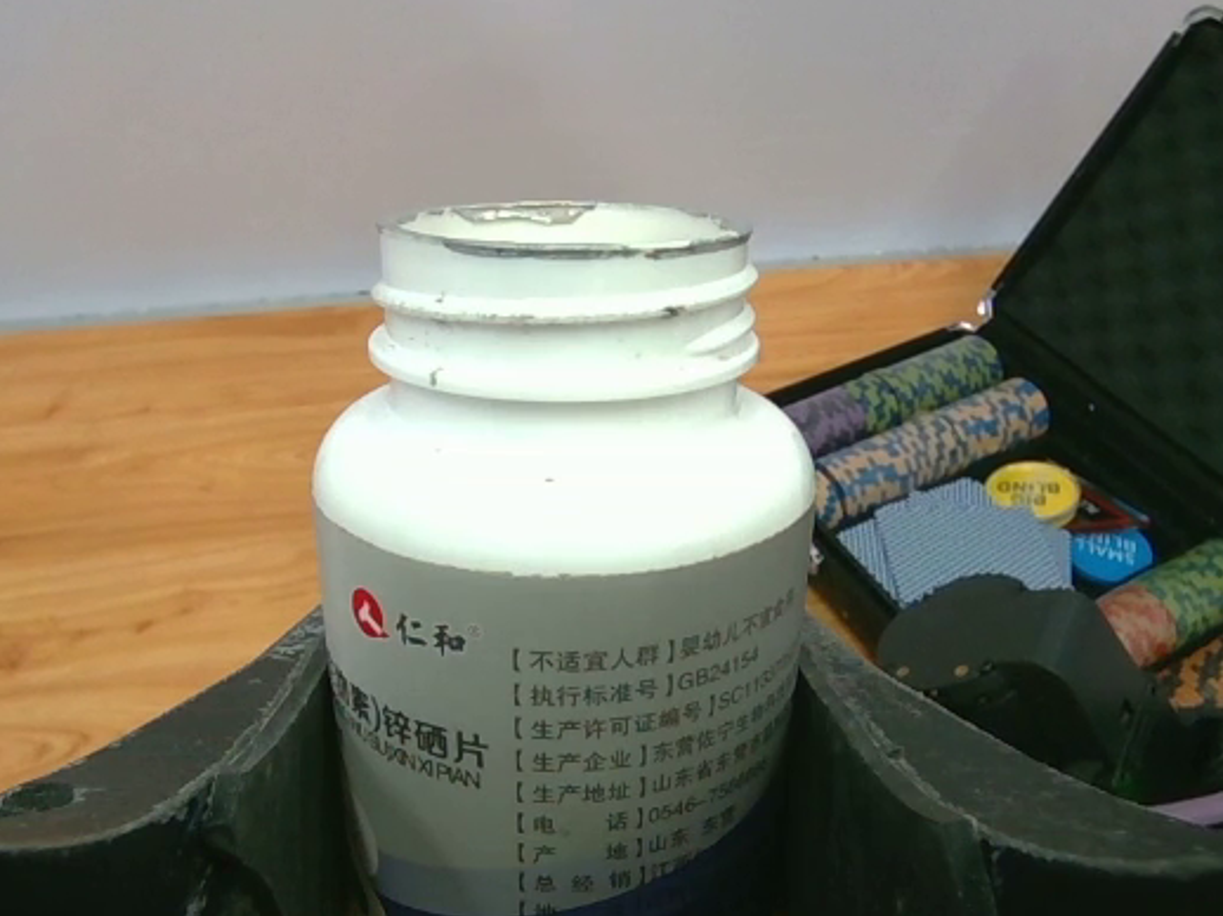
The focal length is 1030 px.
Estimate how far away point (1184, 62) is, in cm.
56.8
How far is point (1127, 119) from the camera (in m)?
0.590
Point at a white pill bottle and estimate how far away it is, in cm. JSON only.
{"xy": [565, 478], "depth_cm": 8.4}
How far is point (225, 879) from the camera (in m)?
0.073
